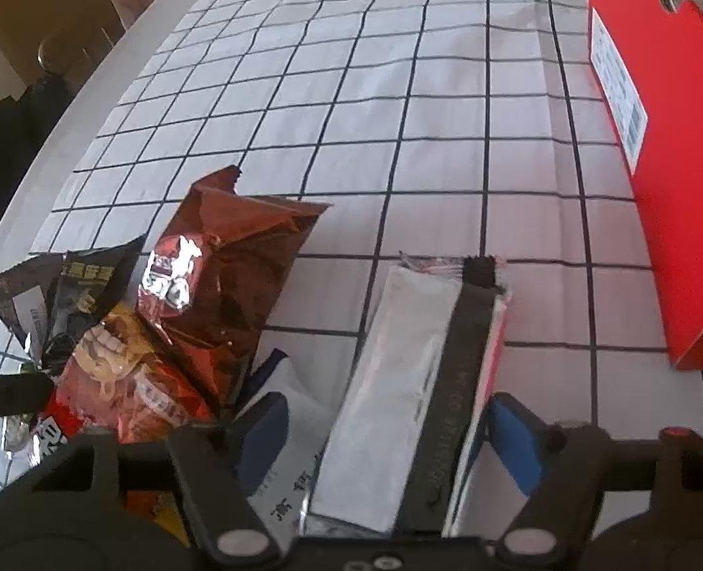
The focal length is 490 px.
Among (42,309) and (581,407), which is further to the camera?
(42,309)

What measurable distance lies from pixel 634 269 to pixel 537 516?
0.526 feet

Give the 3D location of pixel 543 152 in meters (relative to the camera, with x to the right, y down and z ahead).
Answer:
(0.096, -0.068, 0.228)

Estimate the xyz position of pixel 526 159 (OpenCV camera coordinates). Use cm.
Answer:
(8.7, -6.4, 22.8)

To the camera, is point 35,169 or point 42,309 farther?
point 35,169

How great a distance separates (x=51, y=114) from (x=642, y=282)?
2.582ft

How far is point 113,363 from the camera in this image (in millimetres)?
177

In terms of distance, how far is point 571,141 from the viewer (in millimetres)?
227

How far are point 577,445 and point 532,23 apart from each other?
312mm

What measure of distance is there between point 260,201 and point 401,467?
11.4 centimetres

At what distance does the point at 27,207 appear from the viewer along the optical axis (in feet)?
1.124

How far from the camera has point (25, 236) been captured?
1.051ft

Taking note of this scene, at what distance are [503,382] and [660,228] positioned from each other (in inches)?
3.58

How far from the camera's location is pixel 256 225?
0.182 meters

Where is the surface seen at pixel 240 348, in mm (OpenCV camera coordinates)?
(-45, 25, 193)

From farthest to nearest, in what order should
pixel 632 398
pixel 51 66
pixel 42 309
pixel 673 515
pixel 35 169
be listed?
pixel 51 66
pixel 35 169
pixel 42 309
pixel 632 398
pixel 673 515

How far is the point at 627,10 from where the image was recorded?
165mm

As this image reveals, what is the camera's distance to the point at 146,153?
320mm

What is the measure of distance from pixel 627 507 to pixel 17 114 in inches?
33.73

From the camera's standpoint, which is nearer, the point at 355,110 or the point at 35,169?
the point at 355,110

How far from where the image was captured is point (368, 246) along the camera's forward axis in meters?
0.224

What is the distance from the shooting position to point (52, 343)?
8.72 inches

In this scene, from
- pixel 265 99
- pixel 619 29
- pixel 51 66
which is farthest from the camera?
pixel 51 66
